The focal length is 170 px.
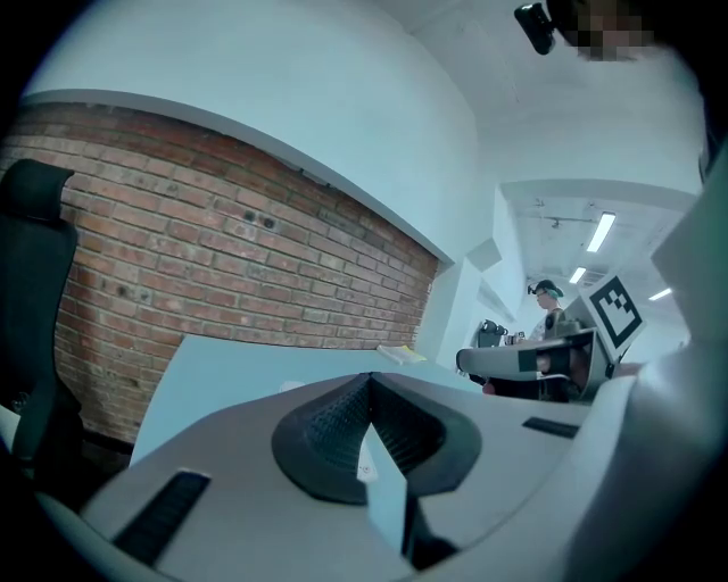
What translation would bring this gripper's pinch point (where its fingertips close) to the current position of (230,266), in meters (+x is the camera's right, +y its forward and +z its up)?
(-0.462, 0.375, 0.131)

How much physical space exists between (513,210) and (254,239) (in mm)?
3504

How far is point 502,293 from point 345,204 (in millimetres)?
2513

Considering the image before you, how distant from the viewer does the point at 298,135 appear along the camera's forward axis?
409mm

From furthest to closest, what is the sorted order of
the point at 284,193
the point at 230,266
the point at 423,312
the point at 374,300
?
the point at 423,312, the point at 374,300, the point at 284,193, the point at 230,266

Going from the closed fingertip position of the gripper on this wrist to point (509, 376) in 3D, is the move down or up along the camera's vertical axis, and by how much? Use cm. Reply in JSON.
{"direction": "down", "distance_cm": 2.6}

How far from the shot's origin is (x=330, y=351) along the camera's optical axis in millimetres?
750

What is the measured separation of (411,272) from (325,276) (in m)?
0.550

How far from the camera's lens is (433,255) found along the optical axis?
1.146 m

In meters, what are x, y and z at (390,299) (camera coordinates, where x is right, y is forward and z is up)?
(0.137, 0.960, -0.055)

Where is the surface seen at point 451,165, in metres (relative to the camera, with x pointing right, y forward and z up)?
(0.546, 0.904, 0.807)

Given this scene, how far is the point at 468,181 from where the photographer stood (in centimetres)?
105.7

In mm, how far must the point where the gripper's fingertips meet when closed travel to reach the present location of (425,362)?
984

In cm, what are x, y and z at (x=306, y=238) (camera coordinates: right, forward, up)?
(-23.1, 62.8, 20.0)

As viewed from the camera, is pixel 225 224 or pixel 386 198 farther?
pixel 386 198

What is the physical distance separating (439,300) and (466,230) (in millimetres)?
525

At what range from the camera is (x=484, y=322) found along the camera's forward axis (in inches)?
87.93

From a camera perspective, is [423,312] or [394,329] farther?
[423,312]

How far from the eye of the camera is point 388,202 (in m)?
0.662

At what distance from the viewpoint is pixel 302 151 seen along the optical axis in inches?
16.86

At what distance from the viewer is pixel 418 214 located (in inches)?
30.62

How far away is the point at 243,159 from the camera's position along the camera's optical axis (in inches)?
16.92

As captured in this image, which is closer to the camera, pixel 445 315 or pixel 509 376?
pixel 509 376

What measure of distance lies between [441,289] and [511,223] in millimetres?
2250

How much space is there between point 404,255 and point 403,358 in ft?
1.891

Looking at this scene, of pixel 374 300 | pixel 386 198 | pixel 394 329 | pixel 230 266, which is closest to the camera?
pixel 230 266

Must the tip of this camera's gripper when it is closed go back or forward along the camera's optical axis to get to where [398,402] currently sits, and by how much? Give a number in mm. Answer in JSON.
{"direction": "back", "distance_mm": 31}
